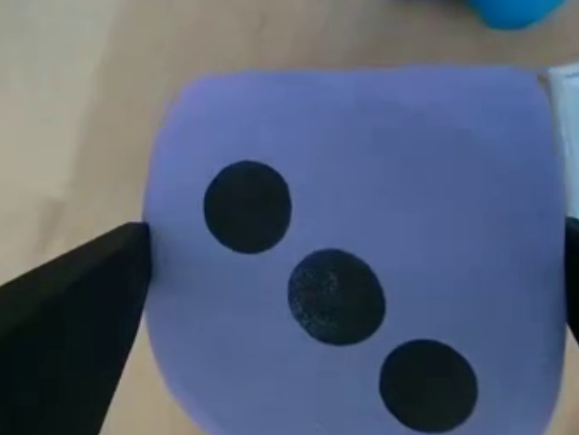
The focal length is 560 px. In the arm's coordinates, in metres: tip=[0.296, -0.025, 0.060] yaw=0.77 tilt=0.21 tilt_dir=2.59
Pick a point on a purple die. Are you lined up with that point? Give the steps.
Purple die: pixel (356, 240)
Spot straight below the gripper: (344, 238)
Offset right in the image ≈ 0.001 m
Offset up in the image ≈ 0.003 m
Image right, in the arm's axes = (cos(yaw), sin(yaw)) = (cos(0.77), sin(0.77)) = (0.718, 0.696)
Image up, in the arm's axes = (-sin(yaw), cos(yaw)) = (-0.696, 0.718)
Move = offset right × image right + offset up × image up = 0.001 × (0.718, 0.696) + 0.003 × (-0.696, 0.718) = (-0.001, 0.003) m
Goal = tip + move = (0.296, -0.025) + (-0.001, 0.003) = (0.295, -0.022) m
Length of the move = √((-0.001)² + 0.003²) = 0.003 m
Lined up (within 0.02 m)? 0.003 < 0.02, so yes
